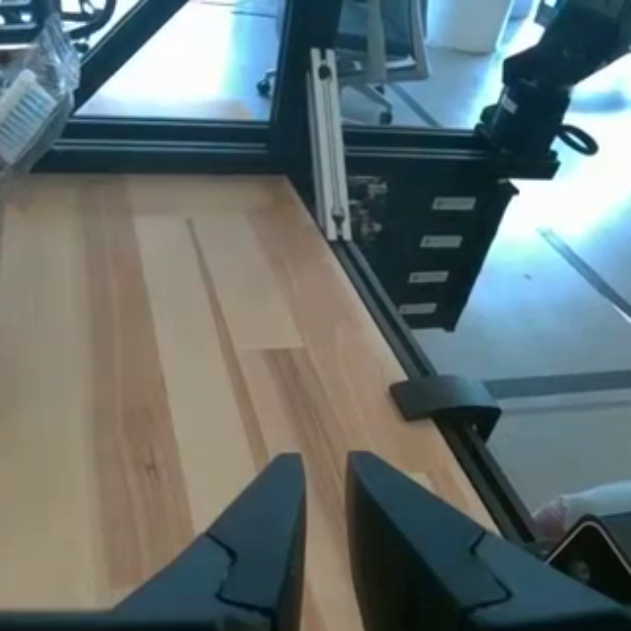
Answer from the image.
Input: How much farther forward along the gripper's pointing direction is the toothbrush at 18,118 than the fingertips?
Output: 13.4 centimetres
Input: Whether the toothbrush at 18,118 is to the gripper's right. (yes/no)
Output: no
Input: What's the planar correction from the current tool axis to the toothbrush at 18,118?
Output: left: 9.8 centimetres, up: 5.9 centimetres
